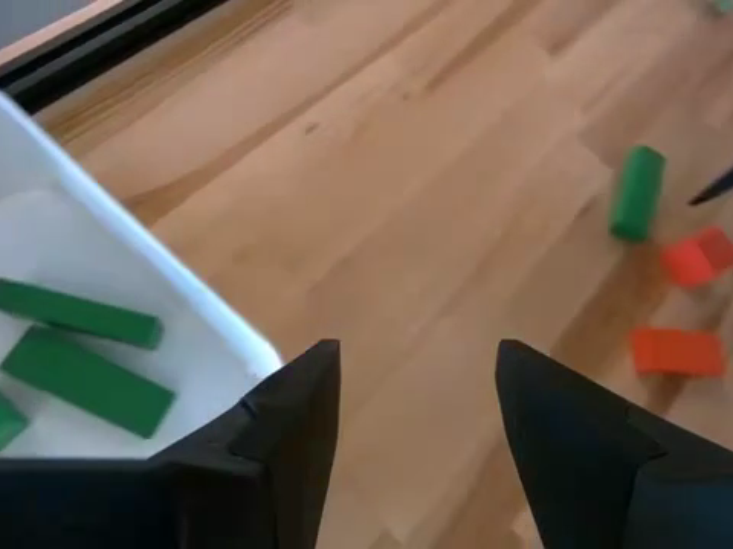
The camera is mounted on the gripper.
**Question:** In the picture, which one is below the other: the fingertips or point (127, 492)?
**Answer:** Point (127, 492)

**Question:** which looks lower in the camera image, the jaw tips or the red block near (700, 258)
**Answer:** The jaw tips

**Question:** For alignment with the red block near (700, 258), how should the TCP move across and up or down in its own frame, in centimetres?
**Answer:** Right 21.0 cm and down 4.7 cm

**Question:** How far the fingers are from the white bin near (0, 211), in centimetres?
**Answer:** Around 27.0 cm

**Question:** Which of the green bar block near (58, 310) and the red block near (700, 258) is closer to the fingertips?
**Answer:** The green bar block

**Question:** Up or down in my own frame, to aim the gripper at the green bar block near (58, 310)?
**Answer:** Down

